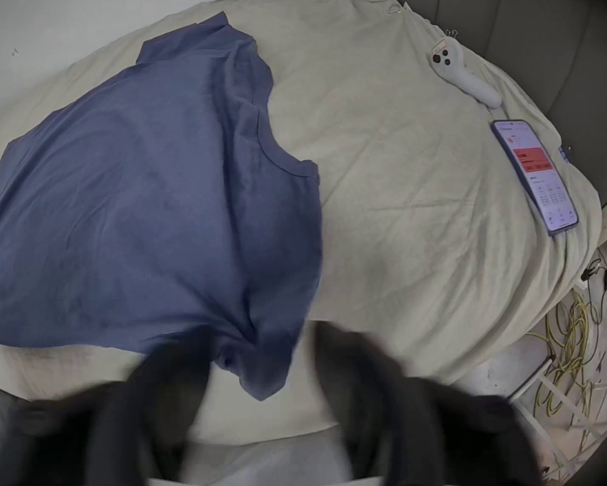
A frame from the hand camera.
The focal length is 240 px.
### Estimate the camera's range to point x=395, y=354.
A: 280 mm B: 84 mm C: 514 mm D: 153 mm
D

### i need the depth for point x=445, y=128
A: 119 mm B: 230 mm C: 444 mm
B

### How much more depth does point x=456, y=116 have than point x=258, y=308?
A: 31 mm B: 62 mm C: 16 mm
B

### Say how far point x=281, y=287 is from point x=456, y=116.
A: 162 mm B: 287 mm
B

